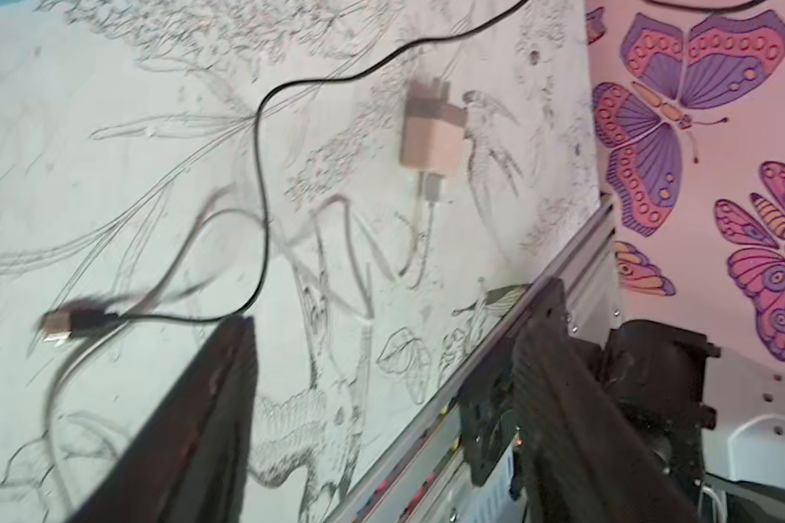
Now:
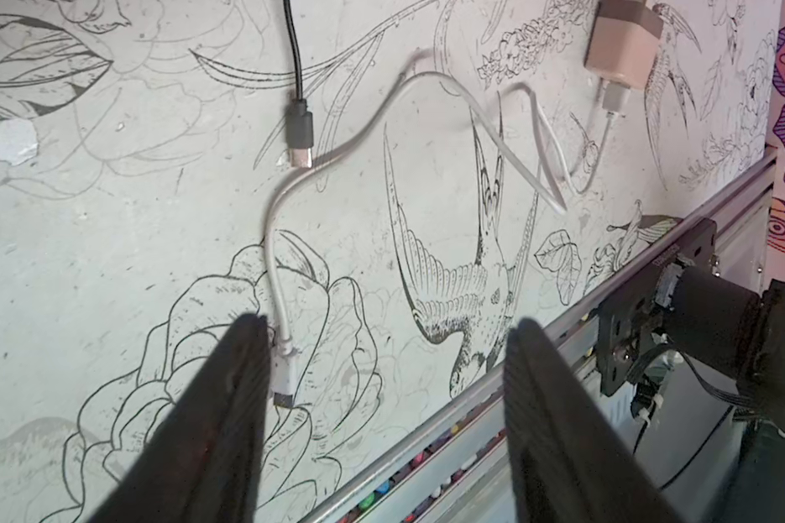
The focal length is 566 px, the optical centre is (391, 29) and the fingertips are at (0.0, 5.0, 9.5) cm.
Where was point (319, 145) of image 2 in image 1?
[108, 311]
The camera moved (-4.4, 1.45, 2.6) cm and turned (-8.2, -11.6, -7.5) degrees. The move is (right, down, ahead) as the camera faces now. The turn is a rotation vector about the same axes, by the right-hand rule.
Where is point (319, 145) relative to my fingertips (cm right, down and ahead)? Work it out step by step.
In image 1: (108, 311)
Lens distortion: small
Corrected for the turn = (108, 311) rotated by (8.2, 11.6, 7.5) degrees = (226, 172)
Parallax in x = 226 − 319 = -93 px
Pixels from centre = 226 − 391 = -165 px
Depth = (focal length × move right − pixels from centre × move ahead) ÷ parallax = (566 × (-4.4) − (-165) × 2.6) ÷ (-93) = (-2490.4 − (-429)) ÷ (-93) = -2061.4 ÷ (-93) = 22.2 cm
Right of the camera ≈ -2.8 cm
Down from the camera ≈ 4.3 cm
From the fingertips = (right, down, depth) − fingertips = (-2.8, 4.3, 22.2) − (0.0, 5.0, 9.5) = (-2.8, -0.7, 12.7) cm
Between the fingers? no
